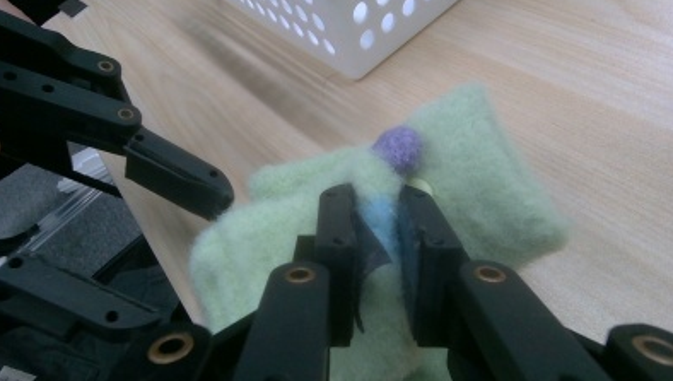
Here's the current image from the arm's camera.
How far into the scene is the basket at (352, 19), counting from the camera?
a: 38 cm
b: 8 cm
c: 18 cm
c

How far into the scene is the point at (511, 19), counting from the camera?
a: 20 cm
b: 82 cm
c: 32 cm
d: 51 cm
a

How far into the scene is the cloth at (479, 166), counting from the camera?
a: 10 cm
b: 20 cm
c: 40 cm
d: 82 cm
a

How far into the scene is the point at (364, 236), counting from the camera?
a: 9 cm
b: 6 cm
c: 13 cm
a

